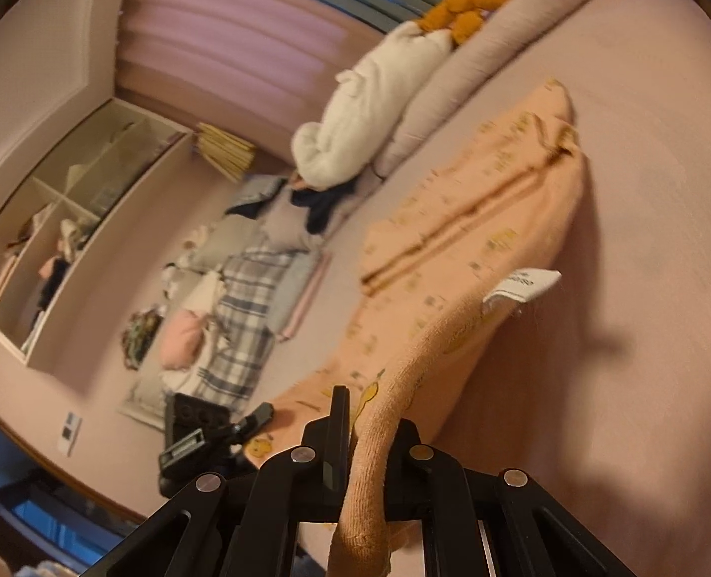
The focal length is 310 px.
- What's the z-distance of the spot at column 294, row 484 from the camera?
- 6.9 centimeters
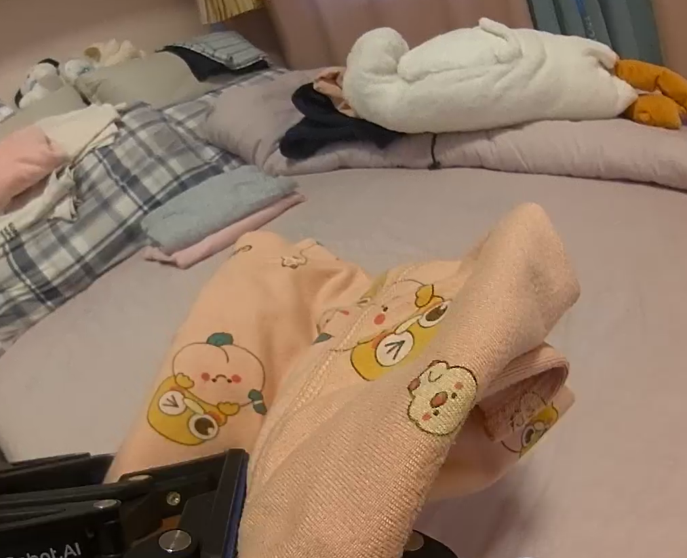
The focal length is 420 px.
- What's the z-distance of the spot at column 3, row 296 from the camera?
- 59.0 centimeters
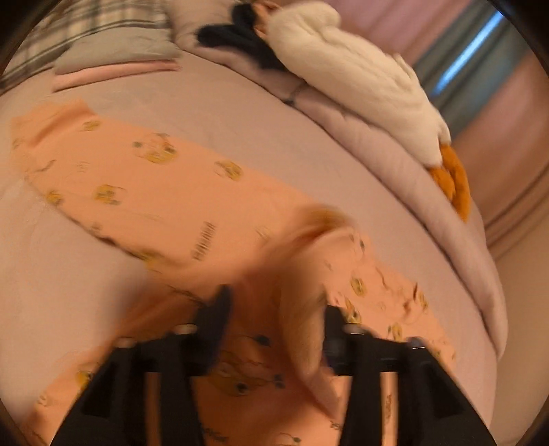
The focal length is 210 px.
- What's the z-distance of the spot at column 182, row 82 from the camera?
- 33.3 centimeters
